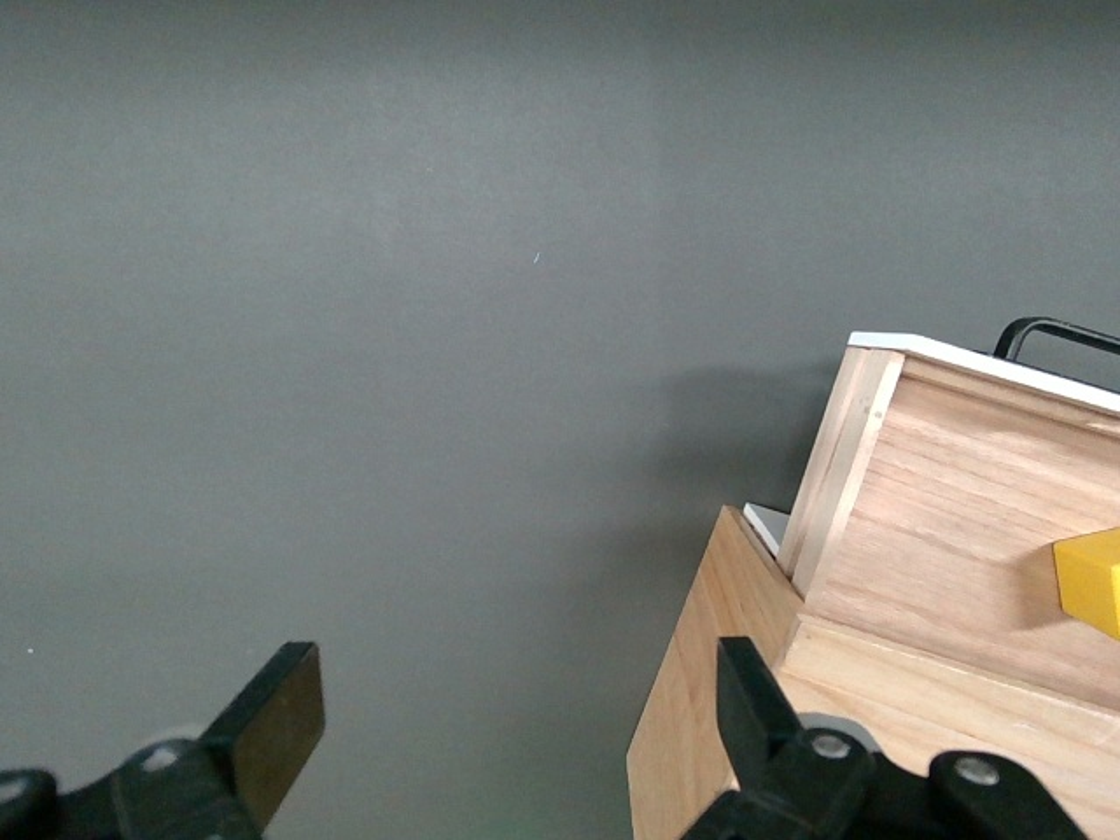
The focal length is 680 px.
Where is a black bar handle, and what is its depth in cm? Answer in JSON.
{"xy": [1017, 331], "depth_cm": 38.9}
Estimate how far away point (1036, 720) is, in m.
0.373
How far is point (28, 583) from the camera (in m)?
0.606
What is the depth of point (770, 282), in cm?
53.4
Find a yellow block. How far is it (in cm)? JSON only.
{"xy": [1087, 560], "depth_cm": 41.0}
